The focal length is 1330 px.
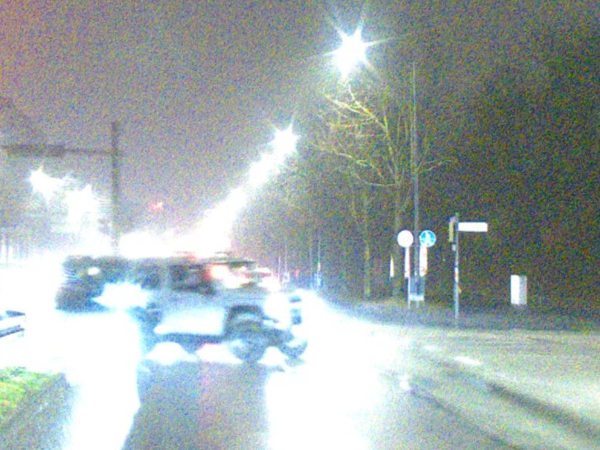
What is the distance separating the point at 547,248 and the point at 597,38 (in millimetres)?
14002

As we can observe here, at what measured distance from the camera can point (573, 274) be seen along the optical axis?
2412 inches

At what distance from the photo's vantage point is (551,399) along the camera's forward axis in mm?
16622

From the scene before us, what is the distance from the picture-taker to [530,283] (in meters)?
54.1

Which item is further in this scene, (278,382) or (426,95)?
(426,95)

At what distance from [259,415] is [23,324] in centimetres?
396

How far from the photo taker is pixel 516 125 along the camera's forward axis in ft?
250

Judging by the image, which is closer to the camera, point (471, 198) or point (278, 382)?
point (278, 382)

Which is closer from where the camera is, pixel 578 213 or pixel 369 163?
pixel 369 163

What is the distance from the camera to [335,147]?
188ft

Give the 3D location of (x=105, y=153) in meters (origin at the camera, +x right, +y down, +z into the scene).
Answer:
(-6.66, -2.32, 45.28)

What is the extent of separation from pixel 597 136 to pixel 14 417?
202 feet

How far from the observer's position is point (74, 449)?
11.8 meters

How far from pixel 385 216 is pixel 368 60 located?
8.45m

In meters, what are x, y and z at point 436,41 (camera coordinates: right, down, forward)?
(5.70, -7.32, 56.52)

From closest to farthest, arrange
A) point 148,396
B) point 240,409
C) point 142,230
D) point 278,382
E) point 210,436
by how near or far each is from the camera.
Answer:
point 210,436 → point 240,409 → point 148,396 → point 278,382 → point 142,230

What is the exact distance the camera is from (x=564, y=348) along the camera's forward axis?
25.1 meters

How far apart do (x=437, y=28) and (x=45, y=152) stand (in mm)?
18877

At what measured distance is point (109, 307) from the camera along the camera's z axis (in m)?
23.7

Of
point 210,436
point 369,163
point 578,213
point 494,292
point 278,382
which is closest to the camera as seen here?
point 210,436

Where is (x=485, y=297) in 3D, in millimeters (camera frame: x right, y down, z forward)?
(8757, 3250, 63365)

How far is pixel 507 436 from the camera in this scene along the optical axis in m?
13.0

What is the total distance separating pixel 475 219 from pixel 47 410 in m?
33.3
